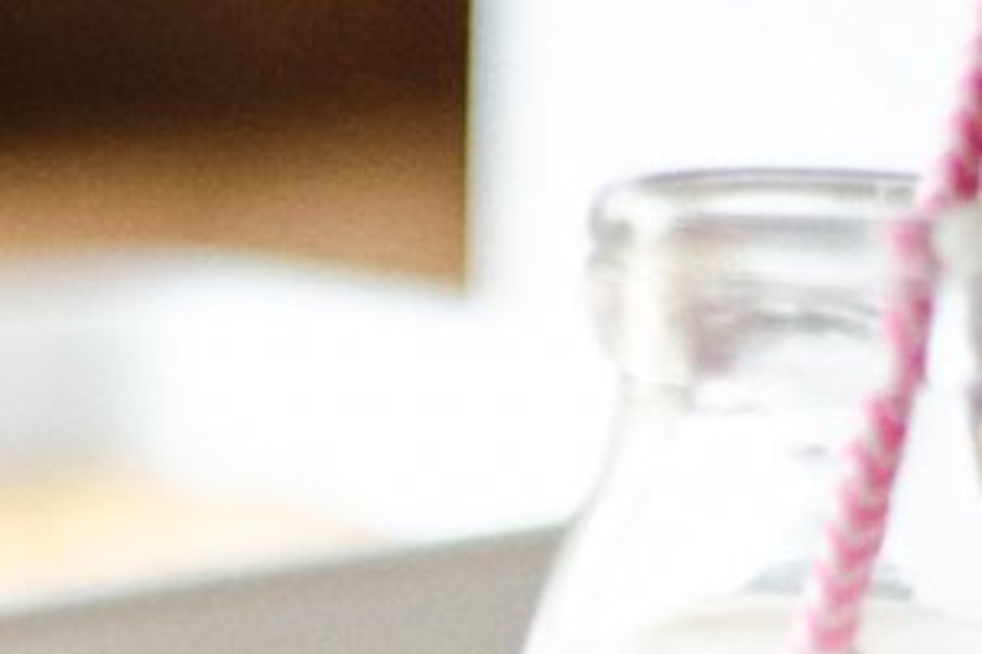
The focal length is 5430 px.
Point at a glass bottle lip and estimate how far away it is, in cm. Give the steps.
Location: (756, 229)
Edge pixels: (593, 229), (908, 213)
Size in the image = sqrt((908 - 593)^2 + (229 - 213)^2) = 315 px
Physical size: about 3.1 cm
Distance = focal length * physical size / size in the image = 5430 * 3.1 / 315 = 53.4 cm
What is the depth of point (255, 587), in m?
0.793
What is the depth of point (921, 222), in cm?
52.3
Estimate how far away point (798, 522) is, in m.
0.543
